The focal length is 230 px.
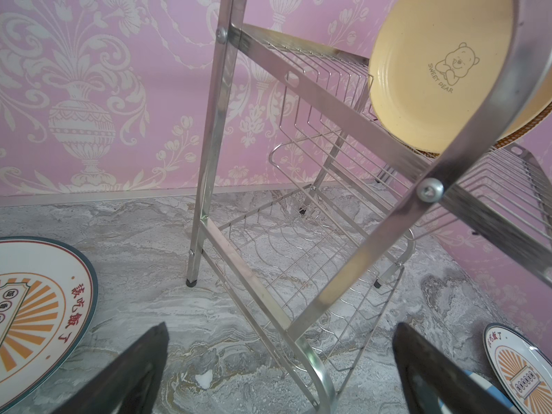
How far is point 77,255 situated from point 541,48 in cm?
45.2

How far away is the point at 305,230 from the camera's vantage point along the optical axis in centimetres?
55.0

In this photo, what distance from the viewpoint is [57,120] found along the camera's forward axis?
350 mm

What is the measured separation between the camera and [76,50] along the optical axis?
1.003 feet

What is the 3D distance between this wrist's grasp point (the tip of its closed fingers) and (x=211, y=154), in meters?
0.169

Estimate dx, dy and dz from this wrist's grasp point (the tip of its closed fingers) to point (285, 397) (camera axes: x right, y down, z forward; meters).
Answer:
(0.012, 0.190, 0.219)

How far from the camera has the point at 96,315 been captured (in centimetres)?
30.7

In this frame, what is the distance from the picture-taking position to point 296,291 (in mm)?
431

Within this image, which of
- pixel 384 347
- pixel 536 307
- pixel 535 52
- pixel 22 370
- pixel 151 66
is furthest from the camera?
pixel 536 307

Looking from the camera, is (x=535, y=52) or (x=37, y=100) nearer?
(x=535, y=52)

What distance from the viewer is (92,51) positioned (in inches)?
12.32

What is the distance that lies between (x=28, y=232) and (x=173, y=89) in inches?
11.53

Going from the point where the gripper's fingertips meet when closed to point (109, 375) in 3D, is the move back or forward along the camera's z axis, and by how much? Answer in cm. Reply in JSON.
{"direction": "back", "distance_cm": 2.8}

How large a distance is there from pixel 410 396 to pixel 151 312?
340 millimetres

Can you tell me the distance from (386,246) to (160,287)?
34.2 cm

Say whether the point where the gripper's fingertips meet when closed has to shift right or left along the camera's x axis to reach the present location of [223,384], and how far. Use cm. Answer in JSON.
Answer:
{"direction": "left", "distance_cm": 6.9}

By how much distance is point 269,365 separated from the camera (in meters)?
0.334

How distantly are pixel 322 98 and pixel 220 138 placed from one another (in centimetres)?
10.9

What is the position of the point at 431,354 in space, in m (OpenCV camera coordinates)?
(0.051, 0.045, 0.075)

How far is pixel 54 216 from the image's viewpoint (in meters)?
0.375

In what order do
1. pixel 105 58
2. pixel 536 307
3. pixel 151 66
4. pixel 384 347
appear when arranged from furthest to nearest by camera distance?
pixel 536 307
pixel 384 347
pixel 151 66
pixel 105 58

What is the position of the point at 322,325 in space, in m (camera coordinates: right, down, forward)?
(0.082, 0.193, 0.403)

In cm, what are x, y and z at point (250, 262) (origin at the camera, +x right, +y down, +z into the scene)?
(-4.8, 9.7, 44.0)

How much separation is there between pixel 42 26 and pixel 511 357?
94.8 centimetres

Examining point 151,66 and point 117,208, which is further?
point 117,208

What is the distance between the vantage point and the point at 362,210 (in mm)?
694

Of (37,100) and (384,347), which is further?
(384,347)
